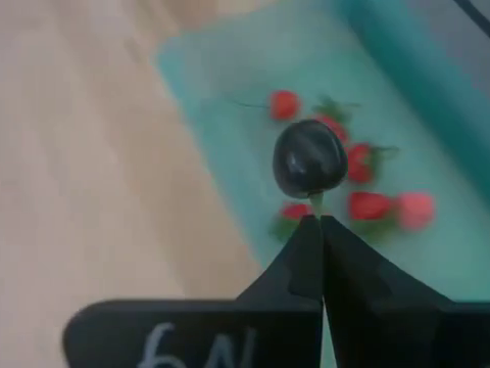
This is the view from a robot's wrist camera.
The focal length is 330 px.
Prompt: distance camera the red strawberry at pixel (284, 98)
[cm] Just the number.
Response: 28.4

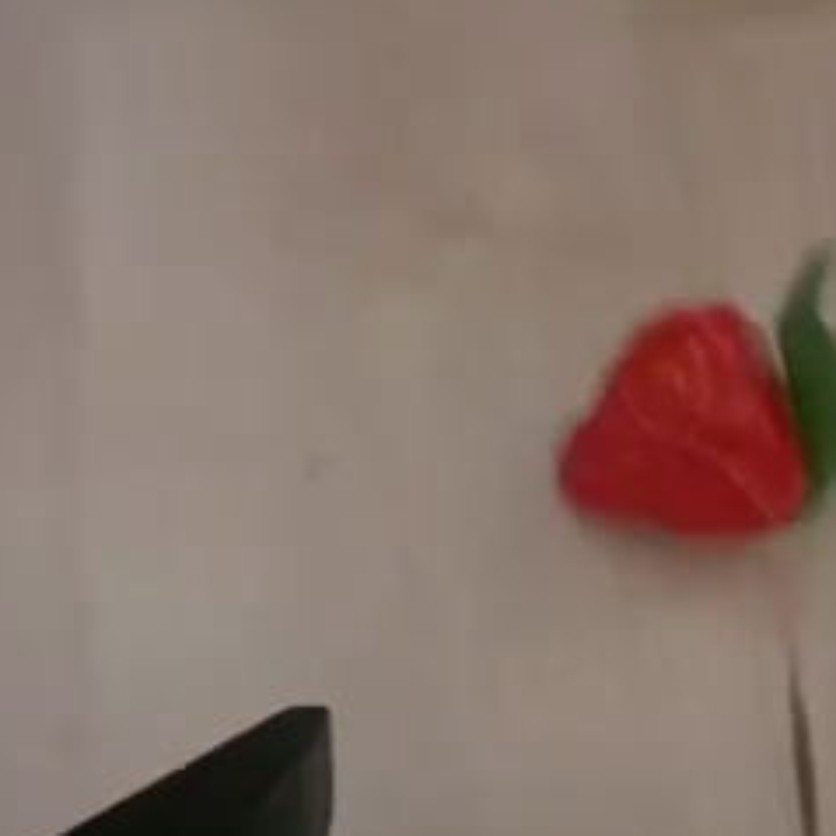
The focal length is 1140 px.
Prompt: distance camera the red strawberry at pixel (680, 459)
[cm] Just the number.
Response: 14.0

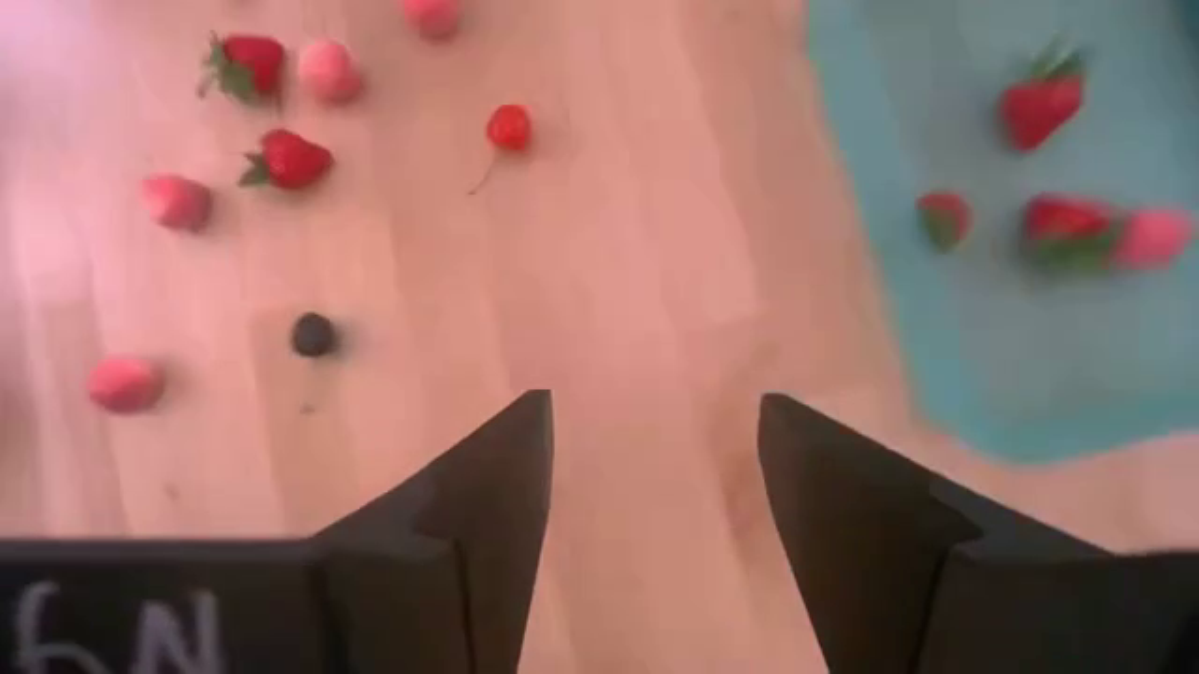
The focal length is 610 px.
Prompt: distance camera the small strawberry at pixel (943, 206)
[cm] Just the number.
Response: 30.4

